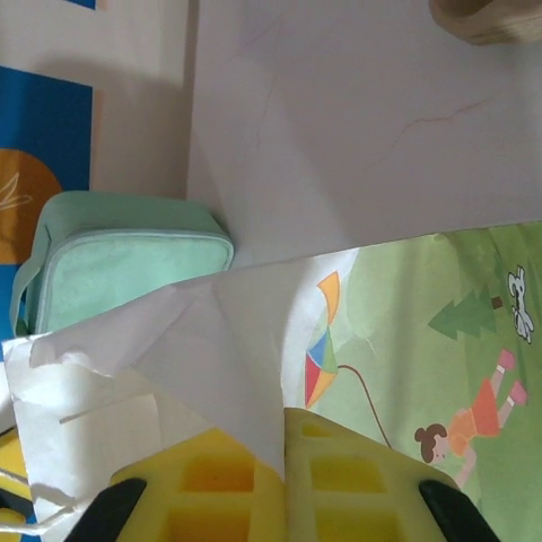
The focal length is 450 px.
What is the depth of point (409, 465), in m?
0.07
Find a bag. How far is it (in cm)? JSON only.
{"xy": [106, 248], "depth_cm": 47.6}
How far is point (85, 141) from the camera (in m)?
0.67
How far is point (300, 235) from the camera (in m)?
0.49
